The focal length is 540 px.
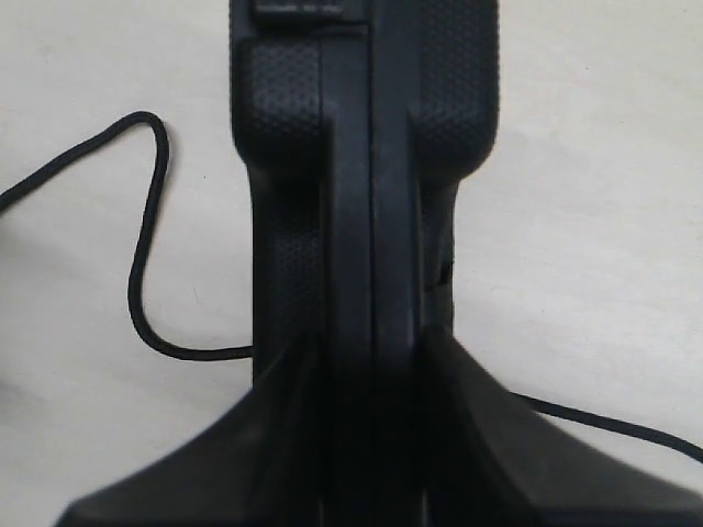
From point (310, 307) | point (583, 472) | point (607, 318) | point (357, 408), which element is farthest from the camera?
point (607, 318)

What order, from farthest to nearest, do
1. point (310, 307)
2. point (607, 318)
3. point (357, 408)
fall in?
point (607, 318) > point (310, 307) > point (357, 408)

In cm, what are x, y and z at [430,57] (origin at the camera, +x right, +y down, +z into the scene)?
(1.6, -3.8, 11.2)

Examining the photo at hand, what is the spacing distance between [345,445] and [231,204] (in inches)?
9.55

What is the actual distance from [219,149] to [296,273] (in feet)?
0.726

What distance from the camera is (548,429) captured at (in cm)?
7.4

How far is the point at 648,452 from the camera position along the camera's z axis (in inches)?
12.24

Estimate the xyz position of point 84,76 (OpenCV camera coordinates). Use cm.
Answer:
(-16.5, -10.2, 33.9)

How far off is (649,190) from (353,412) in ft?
0.936

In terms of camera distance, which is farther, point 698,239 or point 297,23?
point 698,239

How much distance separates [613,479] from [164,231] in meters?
0.306

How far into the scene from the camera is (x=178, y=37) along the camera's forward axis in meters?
0.339

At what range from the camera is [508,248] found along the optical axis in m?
0.322

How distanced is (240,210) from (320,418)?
0.771 ft

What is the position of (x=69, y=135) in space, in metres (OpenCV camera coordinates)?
(-0.172, -0.065, 0.336)

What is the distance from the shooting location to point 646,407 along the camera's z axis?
0.312 meters

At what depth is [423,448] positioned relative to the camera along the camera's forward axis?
0.111m

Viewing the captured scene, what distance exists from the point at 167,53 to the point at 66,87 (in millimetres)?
66

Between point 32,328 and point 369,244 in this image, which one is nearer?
point 369,244

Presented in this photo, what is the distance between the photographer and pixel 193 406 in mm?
320

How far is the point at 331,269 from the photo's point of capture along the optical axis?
10.7 cm

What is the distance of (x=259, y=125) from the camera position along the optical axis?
0.111 meters

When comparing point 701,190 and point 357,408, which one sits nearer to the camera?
point 357,408
